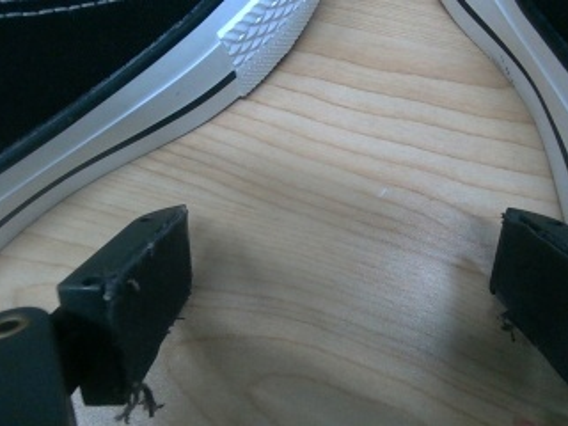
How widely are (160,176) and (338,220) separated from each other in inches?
2.23

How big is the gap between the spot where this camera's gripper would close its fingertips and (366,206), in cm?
1.3

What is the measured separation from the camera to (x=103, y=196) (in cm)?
12.0

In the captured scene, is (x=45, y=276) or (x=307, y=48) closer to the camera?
(x=45, y=276)

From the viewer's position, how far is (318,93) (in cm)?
13.5

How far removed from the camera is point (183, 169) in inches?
4.83

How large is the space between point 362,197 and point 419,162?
2.3 cm

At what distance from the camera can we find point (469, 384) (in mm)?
91

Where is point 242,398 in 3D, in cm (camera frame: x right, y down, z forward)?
(-1.0, 4.4, 9.2)

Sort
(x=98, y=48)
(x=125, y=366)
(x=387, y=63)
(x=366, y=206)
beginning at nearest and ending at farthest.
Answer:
(x=125, y=366), (x=98, y=48), (x=366, y=206), (x=387, y=63)

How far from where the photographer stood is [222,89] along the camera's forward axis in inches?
4.84

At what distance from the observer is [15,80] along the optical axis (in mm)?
82

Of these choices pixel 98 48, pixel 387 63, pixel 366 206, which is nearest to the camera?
pixel 98 48

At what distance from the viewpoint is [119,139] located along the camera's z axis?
0.109 meters

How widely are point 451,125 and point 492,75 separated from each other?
1.17 inches

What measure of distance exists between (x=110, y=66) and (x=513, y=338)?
12.0cm

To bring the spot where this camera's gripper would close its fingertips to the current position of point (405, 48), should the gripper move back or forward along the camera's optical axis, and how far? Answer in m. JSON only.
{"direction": "forward", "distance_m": 0.031}

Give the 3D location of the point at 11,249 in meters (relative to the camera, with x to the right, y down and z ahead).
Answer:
(-0.077, 0.010, 0.113)

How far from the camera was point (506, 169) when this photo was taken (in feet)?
0.383

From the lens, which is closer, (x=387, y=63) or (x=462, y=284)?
(x=462, y=284)

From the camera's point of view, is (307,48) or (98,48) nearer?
(98,48)

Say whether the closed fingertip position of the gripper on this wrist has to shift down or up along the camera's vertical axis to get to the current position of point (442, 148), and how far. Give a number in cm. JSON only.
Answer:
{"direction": "up", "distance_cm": 2.7}

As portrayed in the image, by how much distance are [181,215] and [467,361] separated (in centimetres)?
7.7

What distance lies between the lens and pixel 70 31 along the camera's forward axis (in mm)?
86

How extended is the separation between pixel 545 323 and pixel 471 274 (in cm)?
3.2

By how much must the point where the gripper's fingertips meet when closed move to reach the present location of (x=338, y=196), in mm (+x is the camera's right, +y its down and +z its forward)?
(2, -11, 4)

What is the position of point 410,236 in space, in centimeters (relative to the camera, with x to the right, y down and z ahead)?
(3.6, 0.7, 10.8)
